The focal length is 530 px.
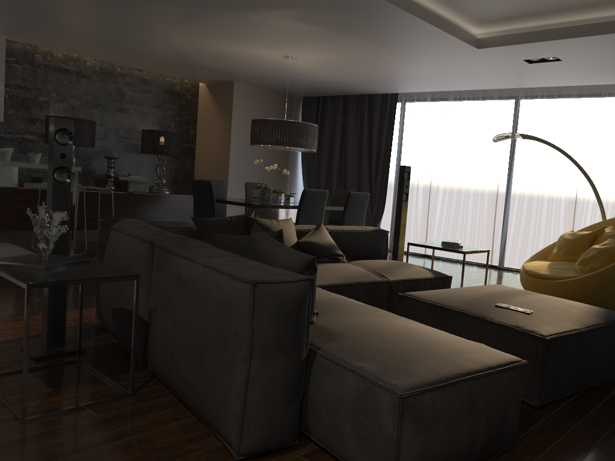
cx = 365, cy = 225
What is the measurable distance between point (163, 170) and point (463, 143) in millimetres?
4632

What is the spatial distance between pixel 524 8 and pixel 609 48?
3.26 feet

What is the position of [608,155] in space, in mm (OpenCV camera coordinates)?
(3162, -904, 6870)

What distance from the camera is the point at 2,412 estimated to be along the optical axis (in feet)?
7.08

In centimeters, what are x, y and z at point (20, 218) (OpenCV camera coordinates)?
(-420, -9, 643)

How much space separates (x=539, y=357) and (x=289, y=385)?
4.27 ft

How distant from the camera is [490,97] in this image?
25.2 feet

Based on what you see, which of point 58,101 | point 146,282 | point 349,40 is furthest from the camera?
point 58,101

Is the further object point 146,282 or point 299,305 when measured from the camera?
point 146,282

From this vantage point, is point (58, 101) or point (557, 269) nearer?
point (557, 269)

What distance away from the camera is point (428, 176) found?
8320 mm

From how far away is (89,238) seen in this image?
280 inches

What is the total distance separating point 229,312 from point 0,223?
19.0ft

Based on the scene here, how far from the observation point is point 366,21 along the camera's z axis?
4697 millimetres

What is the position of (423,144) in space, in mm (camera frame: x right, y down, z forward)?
(919, -1278, 8345)

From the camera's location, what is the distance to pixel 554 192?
23.7ft

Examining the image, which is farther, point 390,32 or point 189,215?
point 189,215

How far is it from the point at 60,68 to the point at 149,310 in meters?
6.13

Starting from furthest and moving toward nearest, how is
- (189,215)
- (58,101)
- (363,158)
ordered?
(363,158)
(189,215)
(58,101)

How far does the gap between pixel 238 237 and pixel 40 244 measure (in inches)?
35.3

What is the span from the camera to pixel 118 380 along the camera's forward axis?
8.46ft

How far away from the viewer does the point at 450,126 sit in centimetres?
810

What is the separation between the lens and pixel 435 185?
8271mm
